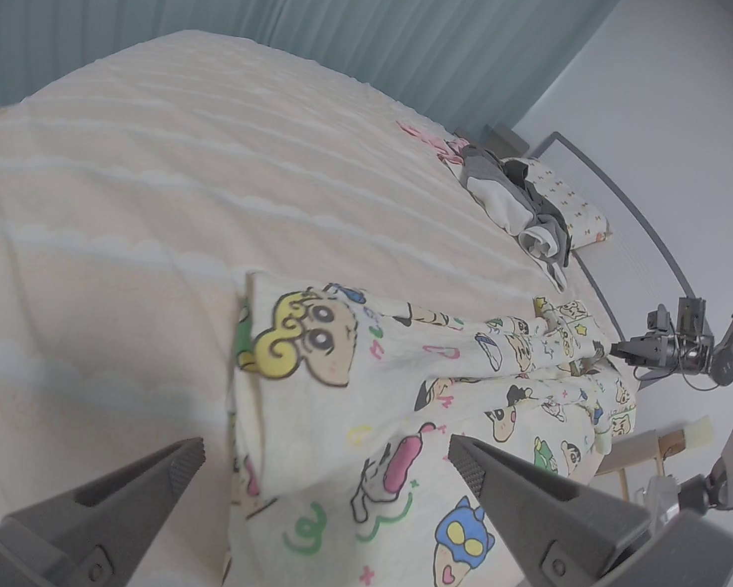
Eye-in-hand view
### Give the 3D distance separating the spot at pixel 262,101 and the spot at pixel 541,161. In millimetres, please. No need to be exact.
1789 millimetres

### What depth would a depth sensor at the camera report for the spot at pixel 465,118? In millimetres, please. No need to be exact.
1579 millimetres

### What's the depth to the spot at pixel 405,113? In millimetres, please. No need to be exact.
895 millimetres

### I'm checking: the spot at pixel 365,511 further than 200 millimetres from the camera?
no

### Give me the direct distance from the spot at pixel 421,175 to the spot at pixel 405,113. In millimetres, please. No need to be exact.
668 millimetres

### The spot at pixel 421,175 — depth? In millimetres, please. No need to be exact.
438 millimetres

### I want to know how far the spot at pixel 541,161 is from the camera. In millimetres, please. No need to be exact.
1436 millimetres

